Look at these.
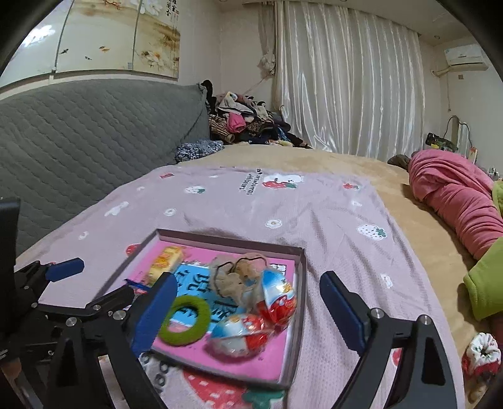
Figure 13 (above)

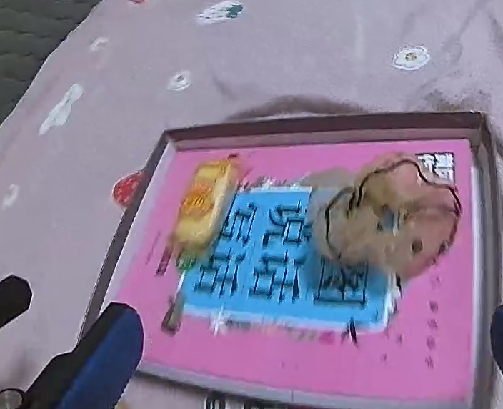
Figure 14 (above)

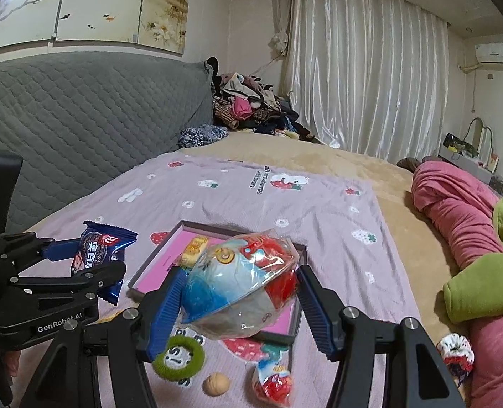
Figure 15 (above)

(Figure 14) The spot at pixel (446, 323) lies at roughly 10.0 inches from the camera.
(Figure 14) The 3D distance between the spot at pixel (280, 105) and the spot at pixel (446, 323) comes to 10.0 inches.
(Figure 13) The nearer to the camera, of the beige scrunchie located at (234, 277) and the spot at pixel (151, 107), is the beige scrunchie located at (234, 277).
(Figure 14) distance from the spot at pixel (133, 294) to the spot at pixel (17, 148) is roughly 14.2 inches
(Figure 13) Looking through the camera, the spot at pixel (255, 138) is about 64.8 inches away.
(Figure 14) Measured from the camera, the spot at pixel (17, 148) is 22.9 inches away.
